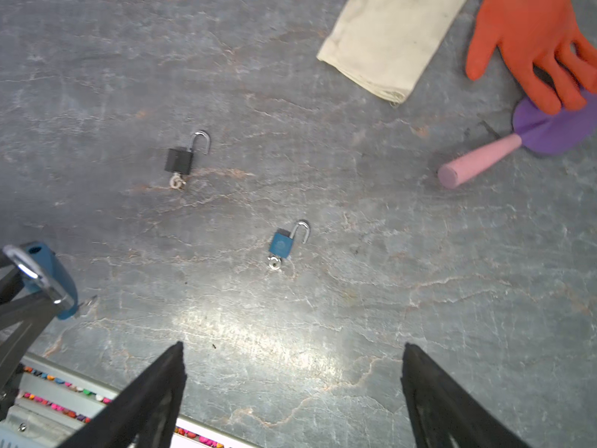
* **estimated 3D distance, the surface at <400, 154> to the surface at <74, 334>:** 488 millimetres.
* **the surface at <291, 128> → the surface at <118, 321> length:** 335 millimetres.
* **distance from camera to the surface at <74, 334>:** 340 millimetres.
